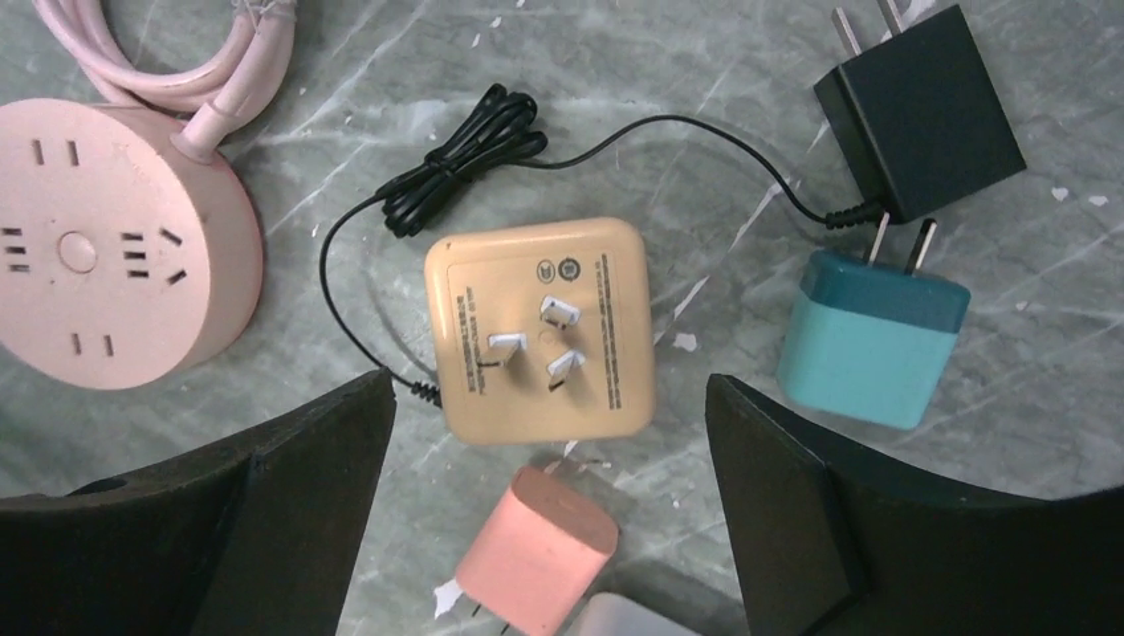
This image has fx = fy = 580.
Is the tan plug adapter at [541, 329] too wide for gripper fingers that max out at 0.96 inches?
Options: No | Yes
Yes
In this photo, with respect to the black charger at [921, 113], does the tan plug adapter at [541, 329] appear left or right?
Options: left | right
left
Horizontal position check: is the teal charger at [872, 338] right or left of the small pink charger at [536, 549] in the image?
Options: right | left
right
